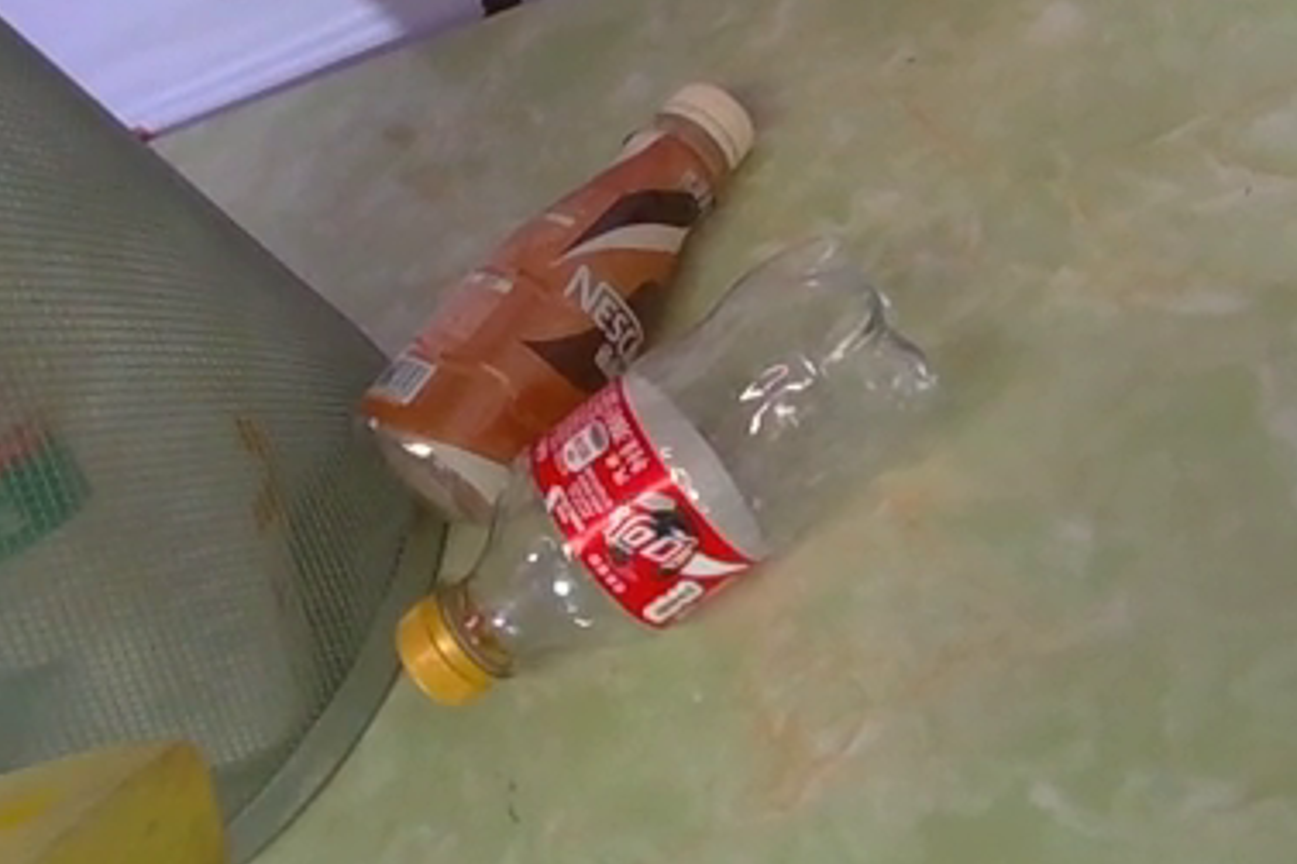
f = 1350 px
Input: How long is the red label near 617,507 in reality?
Output: ~2.2 in
Input: How far back from the lens is the orange-brown bottle?
Output: ~15.8 in
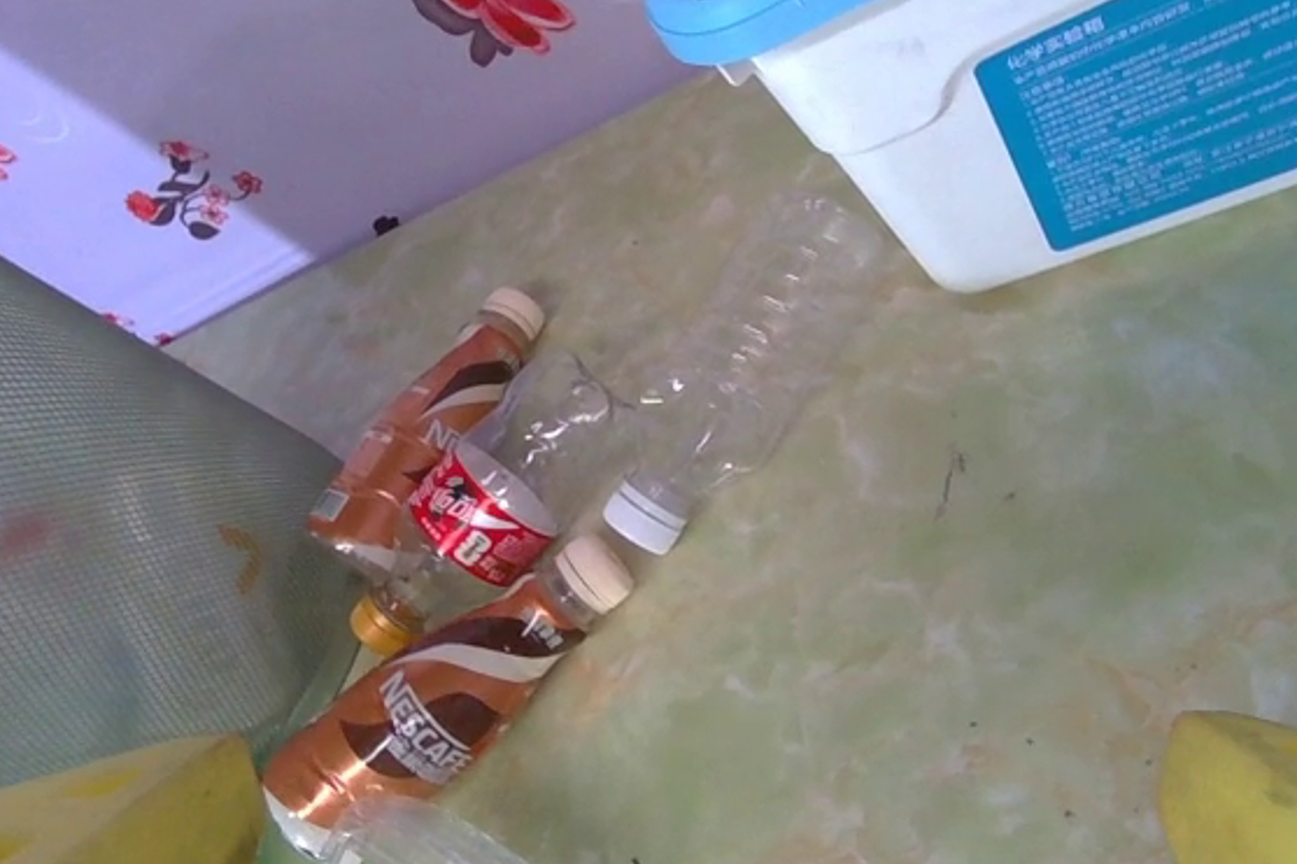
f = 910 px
Input: How long is the brown bottle near 427,713 in reality?
Output: ~6.5 in
Input: How far back from the lens is the brown bottle near 427,713?
Output: ~13.7 in
